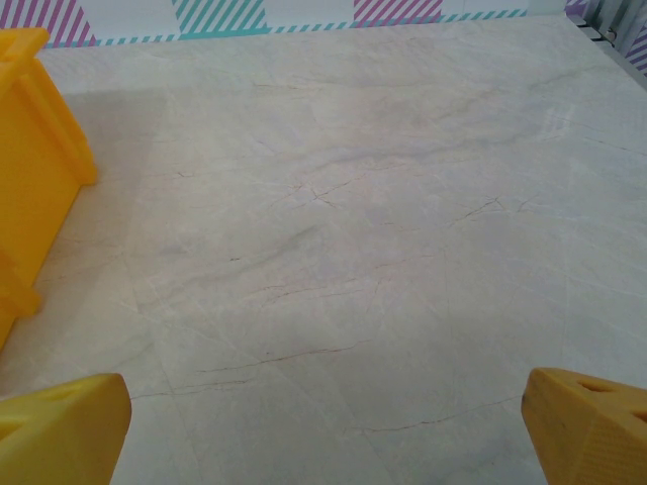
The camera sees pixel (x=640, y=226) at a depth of 20.2 centimeters.
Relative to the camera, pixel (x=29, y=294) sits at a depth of 18.1 centimeters.
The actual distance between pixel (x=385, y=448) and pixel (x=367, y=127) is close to 19.6 centimeters.
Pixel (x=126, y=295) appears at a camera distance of 19.0 centimeters.
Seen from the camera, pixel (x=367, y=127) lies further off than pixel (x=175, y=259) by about 6.4 centimeters.
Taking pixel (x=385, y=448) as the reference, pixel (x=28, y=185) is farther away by 4.8 centimeters.
